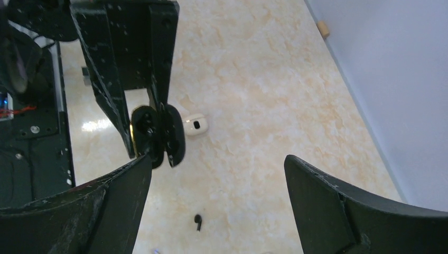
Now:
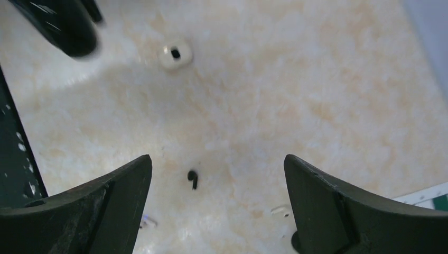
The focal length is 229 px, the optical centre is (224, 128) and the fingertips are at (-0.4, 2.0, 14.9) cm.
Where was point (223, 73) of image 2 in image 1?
[228, 142]
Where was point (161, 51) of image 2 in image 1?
[186, 121]
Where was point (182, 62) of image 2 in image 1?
[200, 131]
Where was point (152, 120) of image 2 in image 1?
[172, 171]
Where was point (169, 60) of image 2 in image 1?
[191, 128]
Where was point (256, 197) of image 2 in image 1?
[246, 242]
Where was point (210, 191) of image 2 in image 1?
[210, 234]
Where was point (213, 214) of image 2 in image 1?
out of view
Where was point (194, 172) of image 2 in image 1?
[199, 216]
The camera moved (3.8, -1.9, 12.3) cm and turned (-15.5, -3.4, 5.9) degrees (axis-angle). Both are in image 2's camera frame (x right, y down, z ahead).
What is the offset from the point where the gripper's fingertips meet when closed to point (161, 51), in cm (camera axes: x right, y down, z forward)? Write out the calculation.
Match in image 1: (186, 121)
Lens distortion: small
Without the rotation = (186, 121) rotated by (15.5, 3.4, -5.9) degrees = (195, 61)
Disparity in x = 195 − 161 = 34 px
Pixels from centre = 195 − 224 = -29 px
Depth = (focal length × move right − pixels from centre × move ahead) / disparity = (229 × 3.8 − (-29) × 12.3) / 34 = (870.2 − (-356.7)) / 34 = 1226.9 / 34 = 36.1 cm
Right of the camera = (x − centre x) × depth / focal length = (161 − 224) × 36.1 / 229 = -9.9 cm
Down from the camera = (y − centre y) × depth / focal length = (51 − 128) × 36.1 / 229 = -12.1 cm
From the fingertips = (right, down, depth) − fingertips = (-9.9, -12.1, 36.1) − (-0.4, 2.0, 14.9) = (-9.5, -14.1, 21.2) cm
Between the fingers? no
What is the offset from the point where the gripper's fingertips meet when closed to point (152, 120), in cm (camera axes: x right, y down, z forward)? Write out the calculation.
Match in image 1: (172, 171)
Lens distortion: small
Without the rotation = (172, 171) rotated by (15.5, 3.4, -5.9) degrees = (188, 113)
Disparity in x = 188 − 152 = 36 px
Pixels from centre = 188 − 224 = -36 px
Depth = (focal length × move right − pixels from centre × move ahead) / disparity = (229 × 3.8 − (-36) × 12.3) / 36 = (870.2 − (-442.8)) / 36 = 1313 / 36 = 36.5 cm
Right of the camera = (x − centre x) × depth / focal length = (152 − 224) × 36.5 / 229 = -11.5 cm
Down from the camera = (y − centre y) × depth / focal length = (120 − 128) × 36.5 / 229 = -1.3 cm
From the fingertips = (right, down, depth) − fingertips = (-11.5, -1.3, 36.5) − (-0.4, 2.0, 14.9) = (-11.1, -3.3, 21.6) cm
Between the fingers? no
